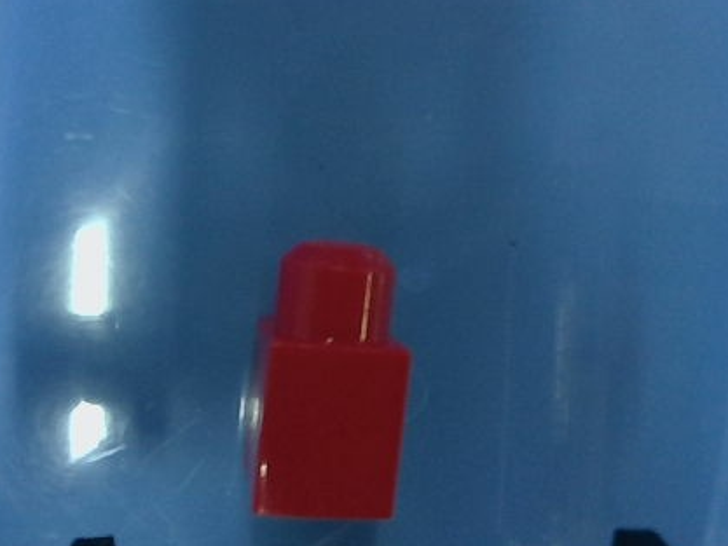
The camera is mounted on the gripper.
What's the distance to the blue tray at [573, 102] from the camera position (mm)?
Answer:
205 mm.
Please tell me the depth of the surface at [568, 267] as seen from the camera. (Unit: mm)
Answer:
211 mm.
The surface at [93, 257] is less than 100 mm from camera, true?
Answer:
No.
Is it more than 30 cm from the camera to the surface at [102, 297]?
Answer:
No.
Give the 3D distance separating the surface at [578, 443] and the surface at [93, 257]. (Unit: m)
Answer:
0.133 m.
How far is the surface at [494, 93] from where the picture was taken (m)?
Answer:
0.200 m.
